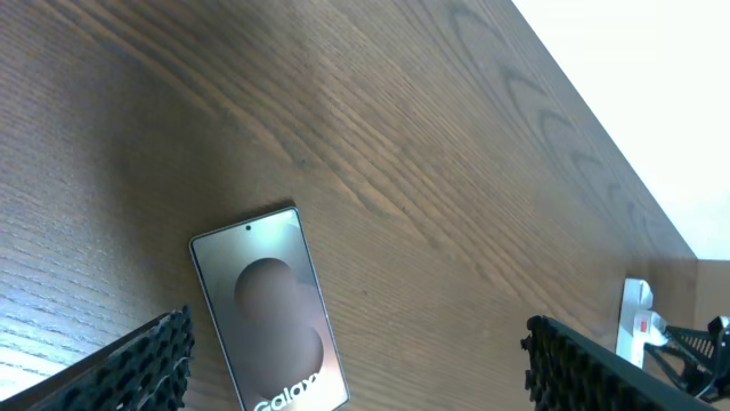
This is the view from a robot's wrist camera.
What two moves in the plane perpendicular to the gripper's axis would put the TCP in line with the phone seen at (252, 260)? 7.9 centimeters to the left, 7.4 centimeters down
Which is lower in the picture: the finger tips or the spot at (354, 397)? the spot at (354, 397)
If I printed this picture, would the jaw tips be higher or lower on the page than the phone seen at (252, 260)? lower
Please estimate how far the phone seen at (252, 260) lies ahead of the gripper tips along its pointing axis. approximately 14.1 centimeters
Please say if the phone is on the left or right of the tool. left
